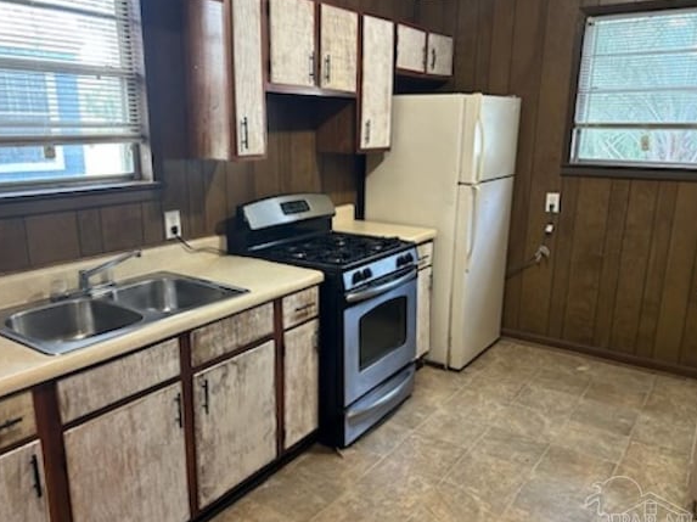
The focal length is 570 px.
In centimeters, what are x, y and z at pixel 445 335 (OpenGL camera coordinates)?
(60, -46, -352)

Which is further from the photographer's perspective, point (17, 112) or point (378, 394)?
point (378, 394)

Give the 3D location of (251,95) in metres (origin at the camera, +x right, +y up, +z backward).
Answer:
(-0.41, 0.70, -2.43)

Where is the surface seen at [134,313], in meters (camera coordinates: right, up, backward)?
(-0.74, -0.18, -1.97)

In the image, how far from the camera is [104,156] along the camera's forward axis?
2.33 m

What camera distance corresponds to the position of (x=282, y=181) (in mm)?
3136

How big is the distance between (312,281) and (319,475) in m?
0.85

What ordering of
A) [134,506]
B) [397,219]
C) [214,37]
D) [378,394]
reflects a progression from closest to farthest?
[134,506], [214,37], [378,394], [397,219]

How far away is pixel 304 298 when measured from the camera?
7.93 ft

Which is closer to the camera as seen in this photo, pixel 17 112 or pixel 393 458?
pixel 17 112

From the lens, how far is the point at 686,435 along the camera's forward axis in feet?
9.38

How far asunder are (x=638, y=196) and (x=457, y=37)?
1.58m

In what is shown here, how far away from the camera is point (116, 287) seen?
222cm

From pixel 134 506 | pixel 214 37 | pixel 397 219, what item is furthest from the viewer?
pixel 397 219

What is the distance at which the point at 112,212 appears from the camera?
7.48 feet

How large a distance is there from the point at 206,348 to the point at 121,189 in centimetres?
80

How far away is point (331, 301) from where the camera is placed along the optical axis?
2.51m

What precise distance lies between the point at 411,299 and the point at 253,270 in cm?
96

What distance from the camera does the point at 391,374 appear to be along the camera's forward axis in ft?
9.64

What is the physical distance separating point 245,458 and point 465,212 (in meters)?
1.85

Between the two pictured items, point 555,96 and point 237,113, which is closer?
point 237,113

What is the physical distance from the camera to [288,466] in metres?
2.53

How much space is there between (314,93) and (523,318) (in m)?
2.23
